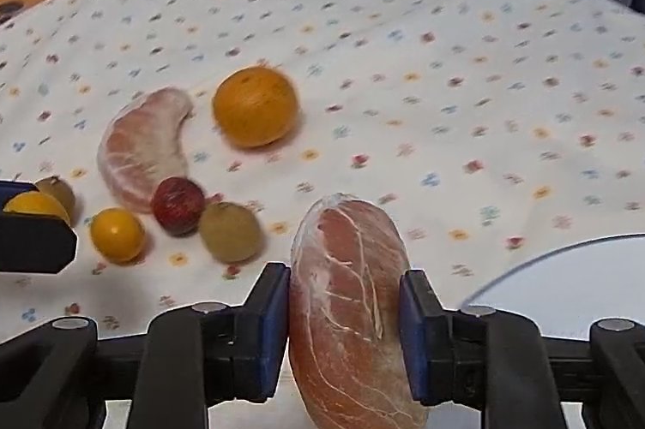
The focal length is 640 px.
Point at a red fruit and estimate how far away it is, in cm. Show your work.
Location: (177, 204)
Edges: (165, 230), (191, 180)
Apparent span = √((191 − 165)² + (230 − 180)²) = 56 px
True span ≈ 2.6 cm
Depth = focal length × true span / apparent span = 640 × 2.6 / 56 = 29.7 cm
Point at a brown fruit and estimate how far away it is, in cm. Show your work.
Location: (232, 232)
Edges: (216, 202), (246, 263)
Apparent span = √((246 − 216)² + (263 − 202)²) = 68 px
True span ≈ 2.9 cm
Depth = focal length × true span / apparent span = 640 × 2.9 / 68 = 27.3 cm
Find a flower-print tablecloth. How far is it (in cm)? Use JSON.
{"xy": [503, 77], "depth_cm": 37.3}
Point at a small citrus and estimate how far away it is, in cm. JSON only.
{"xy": [117, 232], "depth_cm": 26.6}
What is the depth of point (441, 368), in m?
0.096
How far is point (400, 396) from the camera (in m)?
0.121
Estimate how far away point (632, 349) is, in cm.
8.1
